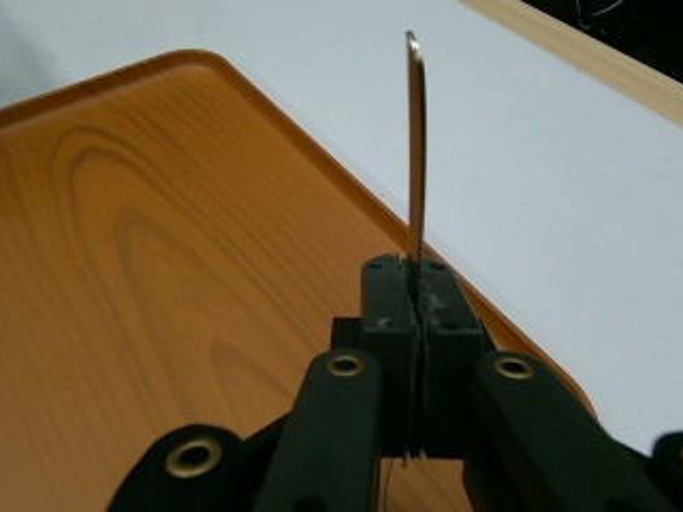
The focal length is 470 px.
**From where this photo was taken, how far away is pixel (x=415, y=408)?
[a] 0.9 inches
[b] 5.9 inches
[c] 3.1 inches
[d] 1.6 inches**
[c]

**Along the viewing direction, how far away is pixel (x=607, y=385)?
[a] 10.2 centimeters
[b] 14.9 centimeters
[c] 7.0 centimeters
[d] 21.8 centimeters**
[d]

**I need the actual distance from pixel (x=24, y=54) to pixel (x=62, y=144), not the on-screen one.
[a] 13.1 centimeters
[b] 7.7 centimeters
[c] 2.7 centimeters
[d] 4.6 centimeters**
[a]

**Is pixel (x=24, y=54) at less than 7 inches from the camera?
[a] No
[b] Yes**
[a]

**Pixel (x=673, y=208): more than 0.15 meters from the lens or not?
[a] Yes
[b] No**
[a]

